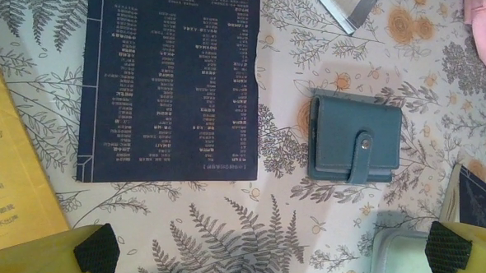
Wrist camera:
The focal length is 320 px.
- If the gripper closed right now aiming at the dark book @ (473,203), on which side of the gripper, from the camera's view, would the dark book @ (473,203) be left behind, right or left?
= right
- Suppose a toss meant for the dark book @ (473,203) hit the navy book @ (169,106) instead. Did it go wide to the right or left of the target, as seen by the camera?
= left
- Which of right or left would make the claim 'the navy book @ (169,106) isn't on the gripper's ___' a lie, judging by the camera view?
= left
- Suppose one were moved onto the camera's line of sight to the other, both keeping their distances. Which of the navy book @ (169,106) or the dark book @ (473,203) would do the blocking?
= the navy book
